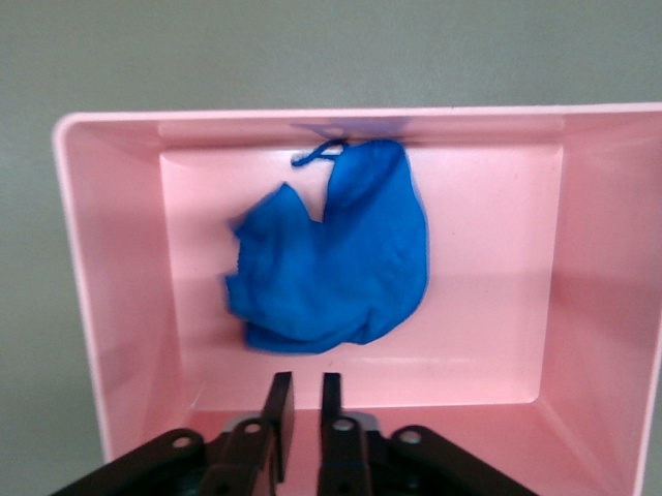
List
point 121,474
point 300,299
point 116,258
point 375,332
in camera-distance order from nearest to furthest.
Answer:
1. point 121,474
2. point 116,258
3. point 300,299
4. point 375,332

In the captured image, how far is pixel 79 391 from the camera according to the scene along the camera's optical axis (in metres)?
0.334

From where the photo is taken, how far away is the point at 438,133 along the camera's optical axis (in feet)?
0.869

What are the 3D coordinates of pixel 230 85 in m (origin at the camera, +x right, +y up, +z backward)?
(-0.074, 0.117, -0.284)

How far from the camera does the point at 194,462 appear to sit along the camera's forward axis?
4.23 inches

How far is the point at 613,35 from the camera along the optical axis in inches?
11.06

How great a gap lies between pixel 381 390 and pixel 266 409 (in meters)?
0.224

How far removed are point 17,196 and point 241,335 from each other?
7.82 inches

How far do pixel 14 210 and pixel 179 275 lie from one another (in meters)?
0.132

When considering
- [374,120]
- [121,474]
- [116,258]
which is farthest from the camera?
[116,258]

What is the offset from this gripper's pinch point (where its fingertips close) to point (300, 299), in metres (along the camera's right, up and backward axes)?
(-0.012, 0.026, -0.112)

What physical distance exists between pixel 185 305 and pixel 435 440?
25.4 cm

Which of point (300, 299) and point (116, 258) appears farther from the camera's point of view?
point (300, 299)

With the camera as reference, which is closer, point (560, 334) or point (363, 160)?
point (363, 160)

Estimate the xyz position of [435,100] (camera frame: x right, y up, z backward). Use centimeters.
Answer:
(7.4, 10.8, -28.9)

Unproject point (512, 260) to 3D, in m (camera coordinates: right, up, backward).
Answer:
(0.141, -0.009, -0.313)

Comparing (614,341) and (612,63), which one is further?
(612,63)

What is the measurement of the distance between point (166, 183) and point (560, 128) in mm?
271

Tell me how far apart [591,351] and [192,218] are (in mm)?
302

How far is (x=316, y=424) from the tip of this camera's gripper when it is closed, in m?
0.179

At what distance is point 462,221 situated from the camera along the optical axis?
1.005 ft

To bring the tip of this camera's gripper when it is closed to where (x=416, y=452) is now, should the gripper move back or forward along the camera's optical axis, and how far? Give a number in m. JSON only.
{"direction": "back", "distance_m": 0.060}

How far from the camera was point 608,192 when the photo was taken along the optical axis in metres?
0.257

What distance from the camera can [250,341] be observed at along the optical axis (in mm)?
315

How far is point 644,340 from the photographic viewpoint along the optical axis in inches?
9.19

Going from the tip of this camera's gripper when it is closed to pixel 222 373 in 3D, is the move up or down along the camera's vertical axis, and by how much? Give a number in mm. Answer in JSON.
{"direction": "down", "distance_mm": 43}

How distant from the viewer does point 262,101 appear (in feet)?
0.942
